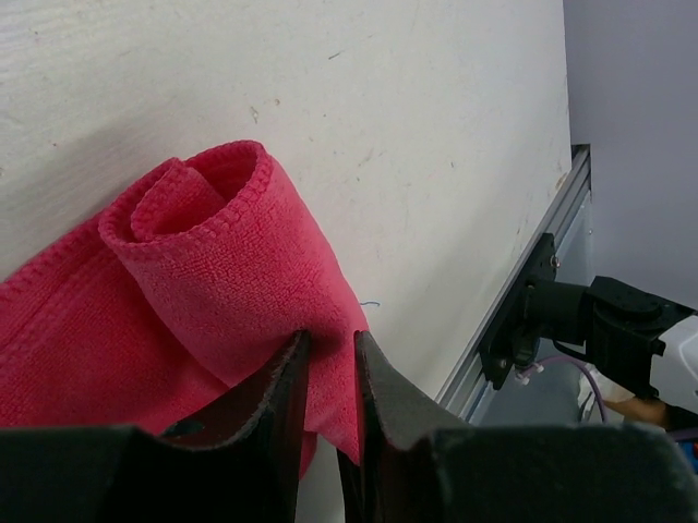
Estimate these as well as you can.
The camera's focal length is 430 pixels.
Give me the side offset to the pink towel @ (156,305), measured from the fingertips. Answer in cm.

Left by 4.6cm.

